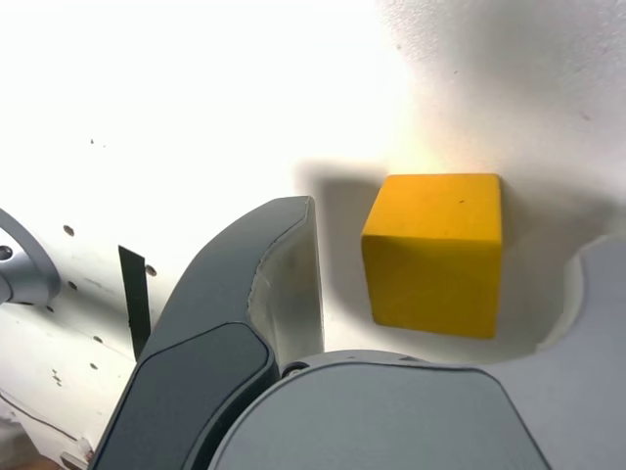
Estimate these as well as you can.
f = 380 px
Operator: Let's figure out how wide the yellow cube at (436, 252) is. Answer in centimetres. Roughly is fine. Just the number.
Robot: 4
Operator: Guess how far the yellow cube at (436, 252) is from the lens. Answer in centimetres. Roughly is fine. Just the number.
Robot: 11
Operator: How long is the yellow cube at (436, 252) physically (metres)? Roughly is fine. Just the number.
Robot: 0.05
